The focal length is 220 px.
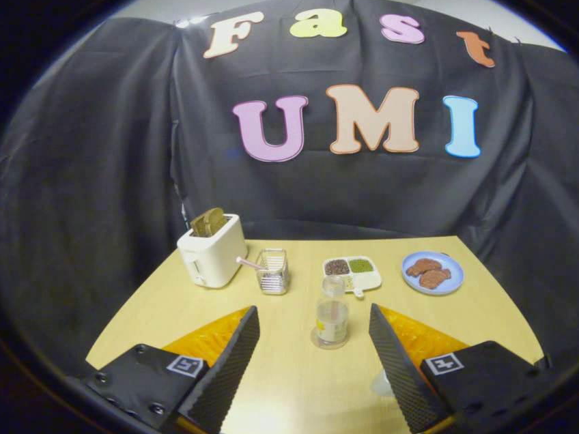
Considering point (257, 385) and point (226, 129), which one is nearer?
point (257, 385)

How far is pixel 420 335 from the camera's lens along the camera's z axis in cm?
8.6

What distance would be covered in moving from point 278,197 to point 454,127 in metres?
0.812

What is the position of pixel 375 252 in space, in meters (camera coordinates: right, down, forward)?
(0.277, 0.131, 0.677)

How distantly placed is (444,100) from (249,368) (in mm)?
1156

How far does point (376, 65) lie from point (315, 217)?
764mm

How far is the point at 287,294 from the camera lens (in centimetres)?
53.8

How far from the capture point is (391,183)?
2.648ft

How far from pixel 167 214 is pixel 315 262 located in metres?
0.692

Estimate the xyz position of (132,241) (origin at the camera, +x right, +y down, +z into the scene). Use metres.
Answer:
(-0.653, 0.107, 0.748)

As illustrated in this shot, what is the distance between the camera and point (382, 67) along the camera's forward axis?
60.7 cm

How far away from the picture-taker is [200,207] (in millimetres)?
957

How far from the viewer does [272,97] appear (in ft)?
2.387

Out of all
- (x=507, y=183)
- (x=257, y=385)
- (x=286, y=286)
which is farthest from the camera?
(x=507, y=183)

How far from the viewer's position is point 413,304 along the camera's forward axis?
455 mm

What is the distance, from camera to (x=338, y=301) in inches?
13.25

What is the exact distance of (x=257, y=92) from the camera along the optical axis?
72.5cm

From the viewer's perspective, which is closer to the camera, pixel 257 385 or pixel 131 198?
pixel 257 385

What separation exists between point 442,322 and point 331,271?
33.3 cm

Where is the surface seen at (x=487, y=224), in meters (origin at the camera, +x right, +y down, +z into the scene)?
(0.907, 0.029, 0.735)

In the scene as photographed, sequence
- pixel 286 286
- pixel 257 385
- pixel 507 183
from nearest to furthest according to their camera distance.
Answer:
pixel 257 385
pixel 286 286
pixel 507 183

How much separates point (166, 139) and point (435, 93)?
1.132 meters

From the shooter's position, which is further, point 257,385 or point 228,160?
point 228,160
